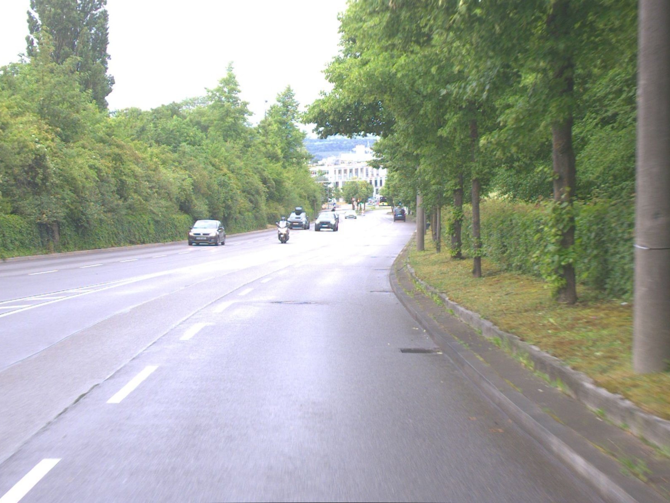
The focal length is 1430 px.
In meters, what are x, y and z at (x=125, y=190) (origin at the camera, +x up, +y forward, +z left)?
(3.07, 72.13, 10.55)

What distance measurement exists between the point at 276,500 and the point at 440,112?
1928 cm

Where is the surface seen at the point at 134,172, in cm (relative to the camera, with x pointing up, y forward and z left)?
(398, 7238, 1012)

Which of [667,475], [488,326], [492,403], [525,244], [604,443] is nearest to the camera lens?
[667,475]

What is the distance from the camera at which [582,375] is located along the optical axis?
11.5m

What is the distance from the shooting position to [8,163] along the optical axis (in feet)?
173

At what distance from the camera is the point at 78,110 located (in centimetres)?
6553

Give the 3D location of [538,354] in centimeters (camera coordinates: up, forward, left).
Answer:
(-97, 1351, -191)

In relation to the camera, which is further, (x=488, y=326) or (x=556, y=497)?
(x=488, y=326)

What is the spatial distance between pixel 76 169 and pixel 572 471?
54.3 metres

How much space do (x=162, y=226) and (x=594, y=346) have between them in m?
63.8

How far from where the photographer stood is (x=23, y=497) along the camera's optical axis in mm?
7968

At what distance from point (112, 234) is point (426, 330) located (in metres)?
45.5

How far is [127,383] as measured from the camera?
1360 cm

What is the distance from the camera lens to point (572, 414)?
10466mm

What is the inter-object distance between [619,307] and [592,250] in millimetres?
1743

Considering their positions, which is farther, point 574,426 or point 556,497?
point 574,426

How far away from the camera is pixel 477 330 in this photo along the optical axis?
719 inches

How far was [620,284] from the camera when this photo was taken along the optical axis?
17.9 metres

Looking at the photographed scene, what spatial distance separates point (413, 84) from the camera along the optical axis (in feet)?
88.2

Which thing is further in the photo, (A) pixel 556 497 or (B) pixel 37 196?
(B) pixel 37 196

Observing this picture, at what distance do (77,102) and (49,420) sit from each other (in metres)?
58.1

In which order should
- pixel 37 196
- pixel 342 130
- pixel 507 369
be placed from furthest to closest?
pixel 37 196 > pixel 342 130 > pixel 507 369
